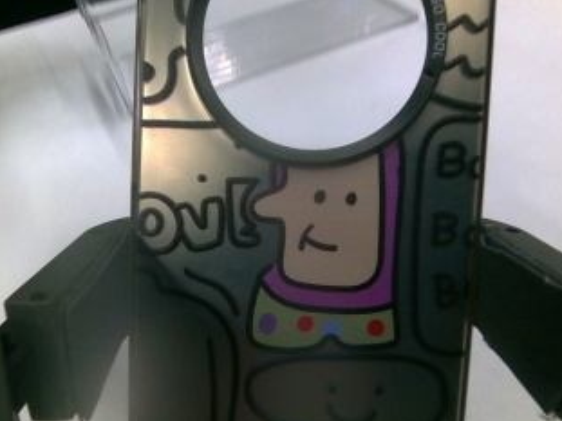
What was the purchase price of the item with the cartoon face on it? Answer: The photo cannot show that.
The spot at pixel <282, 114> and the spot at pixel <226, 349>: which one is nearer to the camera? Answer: The spot at pixel <226, 349>
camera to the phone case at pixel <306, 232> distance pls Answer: About 7.8 cm
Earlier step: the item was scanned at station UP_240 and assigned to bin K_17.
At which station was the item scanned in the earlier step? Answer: Station UP_240.
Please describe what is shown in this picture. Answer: A dark, translucent phone case with a large round cutout and a cartoon character in a purple hood stands between two black gripper fingers, with a clear plastic object on a white surface behind it.
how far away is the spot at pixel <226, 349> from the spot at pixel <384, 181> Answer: About 4.6 cm
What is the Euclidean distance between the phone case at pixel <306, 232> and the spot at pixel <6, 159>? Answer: About 26.4 cm
